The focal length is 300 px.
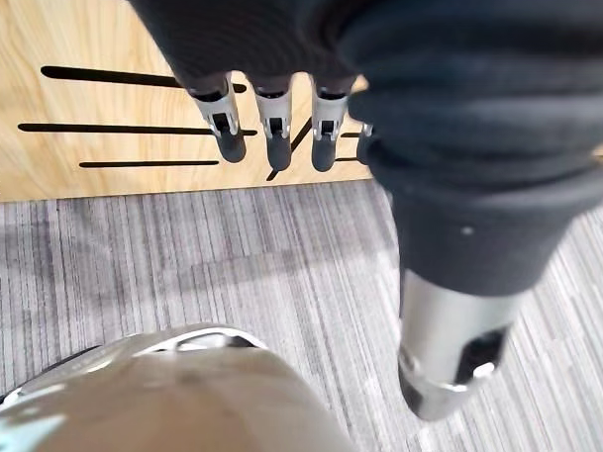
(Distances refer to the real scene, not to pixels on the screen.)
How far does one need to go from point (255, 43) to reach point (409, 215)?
0.056m

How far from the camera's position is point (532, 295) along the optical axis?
2.756 feet

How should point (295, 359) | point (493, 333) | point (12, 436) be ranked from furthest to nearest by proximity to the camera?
point (295, 359)
point (12, 436)
point (493, 333)

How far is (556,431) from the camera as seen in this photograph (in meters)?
0.726

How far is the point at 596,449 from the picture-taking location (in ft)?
2.497

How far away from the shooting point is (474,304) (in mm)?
66

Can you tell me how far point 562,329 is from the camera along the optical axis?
85.0 cm

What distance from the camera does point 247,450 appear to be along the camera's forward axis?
10.5 cm

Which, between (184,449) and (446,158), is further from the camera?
(184,449)

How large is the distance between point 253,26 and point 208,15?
11 mm

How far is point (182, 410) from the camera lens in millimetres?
123

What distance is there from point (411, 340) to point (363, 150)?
0.169ft

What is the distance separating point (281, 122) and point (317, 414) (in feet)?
0.520

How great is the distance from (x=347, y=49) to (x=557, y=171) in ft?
0.151

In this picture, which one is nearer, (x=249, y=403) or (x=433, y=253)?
(x=433, y=253)

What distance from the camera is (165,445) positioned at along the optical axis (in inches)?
4.11

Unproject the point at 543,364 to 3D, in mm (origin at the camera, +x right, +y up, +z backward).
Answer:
(656, -376, -777)

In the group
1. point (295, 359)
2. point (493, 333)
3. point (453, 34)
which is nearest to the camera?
point (453, 34)

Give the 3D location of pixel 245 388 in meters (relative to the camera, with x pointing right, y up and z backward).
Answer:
(-0.028, -0.082, -0.150)

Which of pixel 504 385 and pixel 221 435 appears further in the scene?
pixel 504 385

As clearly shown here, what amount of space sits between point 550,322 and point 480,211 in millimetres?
1077

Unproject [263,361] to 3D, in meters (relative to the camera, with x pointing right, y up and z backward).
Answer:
(-0.024, -0.088, -0.191)

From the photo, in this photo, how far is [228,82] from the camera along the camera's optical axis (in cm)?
12.6
